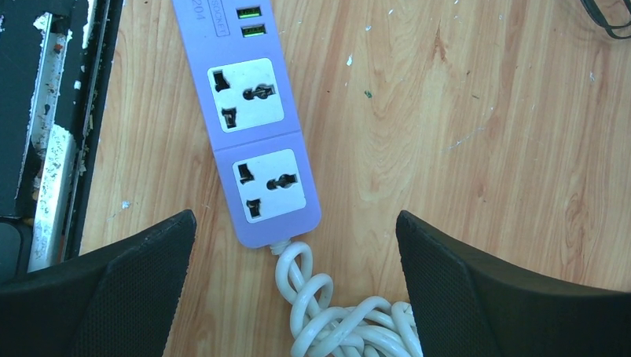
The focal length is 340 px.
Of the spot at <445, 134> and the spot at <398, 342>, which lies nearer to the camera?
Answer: the spot at <398, 342>
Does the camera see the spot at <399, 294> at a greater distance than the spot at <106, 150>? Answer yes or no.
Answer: yes
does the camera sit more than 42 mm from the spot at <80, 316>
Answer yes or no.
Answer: yes
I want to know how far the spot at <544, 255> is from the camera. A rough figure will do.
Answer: approximately 283 mm
